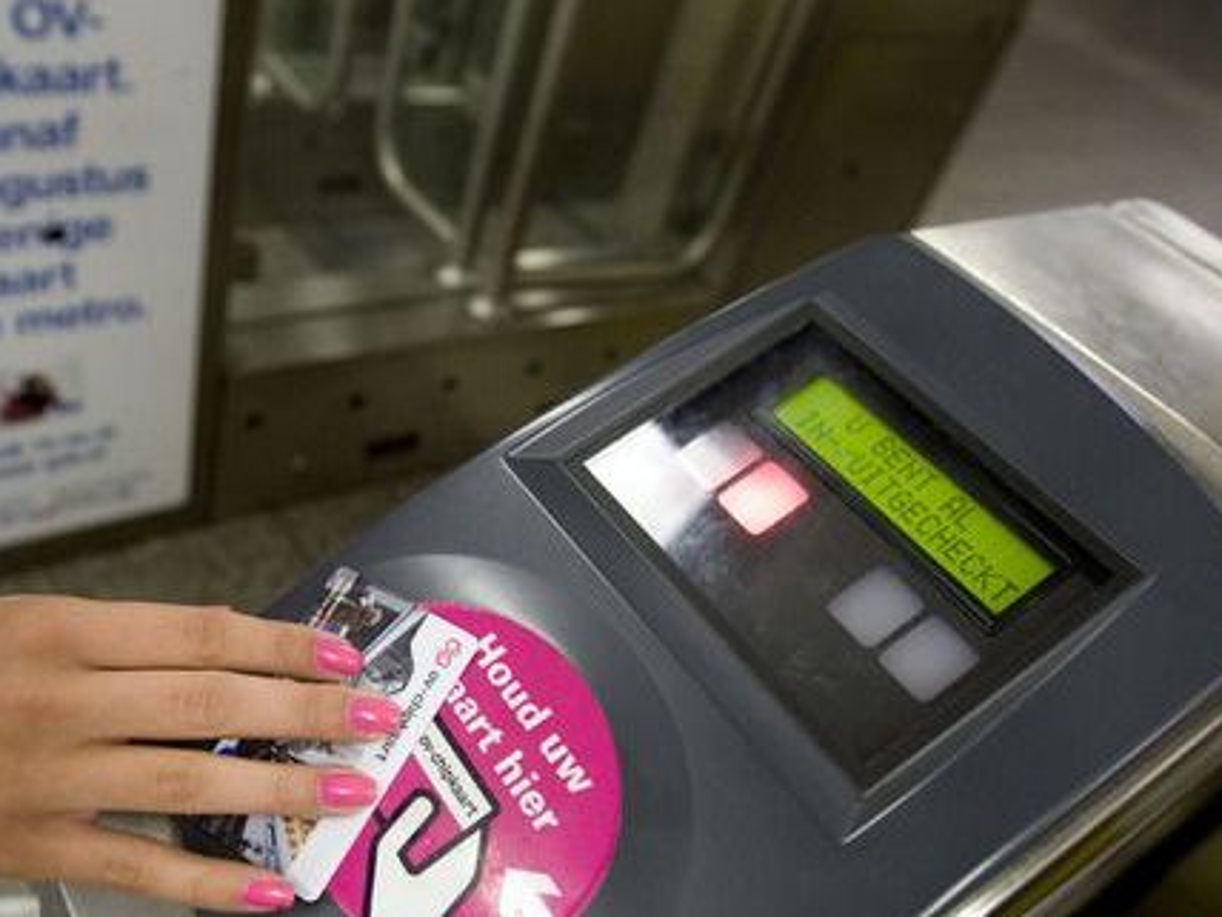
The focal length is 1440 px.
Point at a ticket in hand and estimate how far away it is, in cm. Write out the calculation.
Location: (386, 669)
Endpoints: (264, 867), (423, 609)
Apparent size = sqrt((423 - 264)^2 + (867 - 609)^2) = 303 px
True size: about 8.9 cm
Distance = focal length * true size / apparent size = 1440 * 8.9 / 303 = 42.3 cm
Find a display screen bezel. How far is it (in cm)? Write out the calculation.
Location: (952, 455)
Endpoints: (626, 415), (1060, 649)
Apparent size = sqrt((1060 - 626)^2 + (649 - 415)^2) = 493 px
True size: about 15.0 cm
Distance = focal length * true size / apparent size = 1440 * 15.0 / 493 = 43.8 cm
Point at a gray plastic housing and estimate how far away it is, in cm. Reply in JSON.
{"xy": [715, 781], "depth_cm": 40.6}
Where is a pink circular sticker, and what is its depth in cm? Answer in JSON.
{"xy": [492, 809], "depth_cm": 40.2}
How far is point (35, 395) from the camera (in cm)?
106.3
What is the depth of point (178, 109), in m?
0.959
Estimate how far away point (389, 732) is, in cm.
41.2
